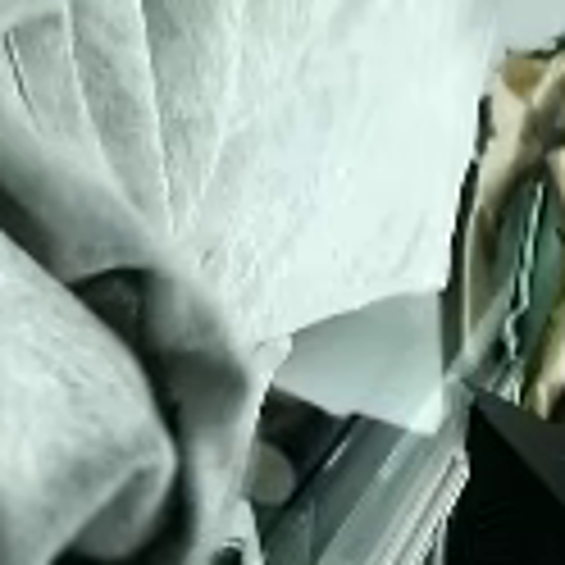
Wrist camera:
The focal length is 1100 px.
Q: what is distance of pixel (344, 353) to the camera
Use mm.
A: Around 538 mm
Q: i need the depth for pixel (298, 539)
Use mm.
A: Around 544 mm
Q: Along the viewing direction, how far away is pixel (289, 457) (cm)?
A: Around 50.9 cm
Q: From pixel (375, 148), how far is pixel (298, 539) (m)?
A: Around 0.204 m
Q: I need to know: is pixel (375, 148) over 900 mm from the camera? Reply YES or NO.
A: NO
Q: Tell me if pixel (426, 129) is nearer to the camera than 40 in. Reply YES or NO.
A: YES
